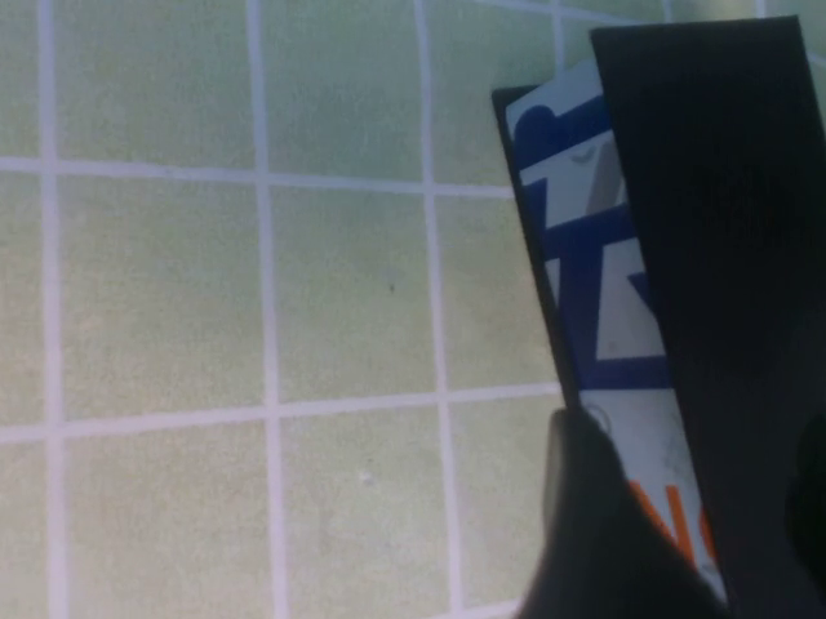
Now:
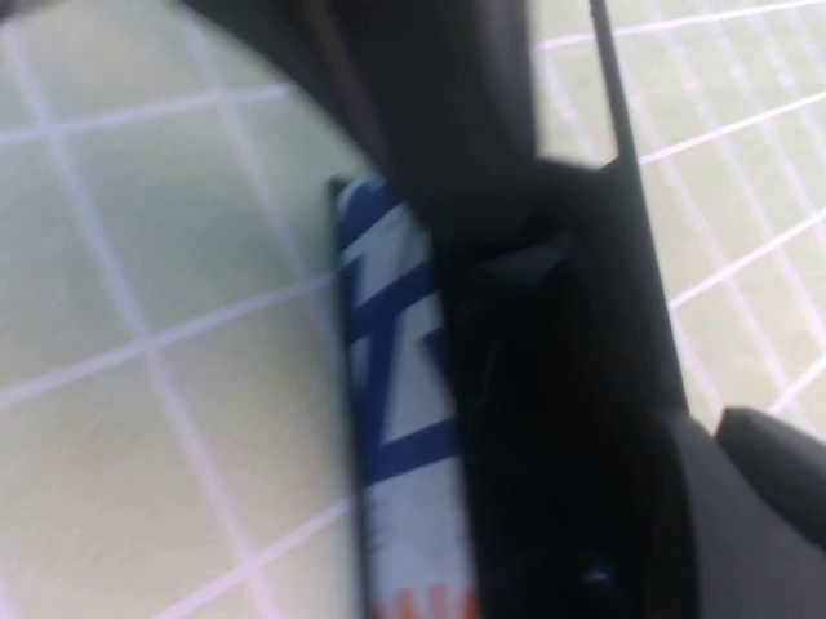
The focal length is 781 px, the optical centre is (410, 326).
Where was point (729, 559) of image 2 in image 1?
on the gripper
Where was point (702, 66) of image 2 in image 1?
out of view
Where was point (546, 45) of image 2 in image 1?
out of view
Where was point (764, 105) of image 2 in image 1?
out of view
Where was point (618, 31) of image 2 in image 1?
out of view
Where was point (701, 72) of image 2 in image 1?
out of view
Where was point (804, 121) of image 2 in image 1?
out of view
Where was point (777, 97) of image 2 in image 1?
out of view
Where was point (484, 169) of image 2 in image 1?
out of view
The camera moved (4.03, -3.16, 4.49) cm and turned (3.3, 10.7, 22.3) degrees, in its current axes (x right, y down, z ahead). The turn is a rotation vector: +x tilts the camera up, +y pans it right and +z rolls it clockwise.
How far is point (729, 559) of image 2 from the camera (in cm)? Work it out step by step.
Match in image 1: it moves with the camera, so can't triangulate
Estimated depth: about 7.6 cm
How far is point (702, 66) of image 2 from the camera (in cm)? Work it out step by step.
Match in image 1: out of view, so can't triangulate
Estimated depth: about 31.0 cm
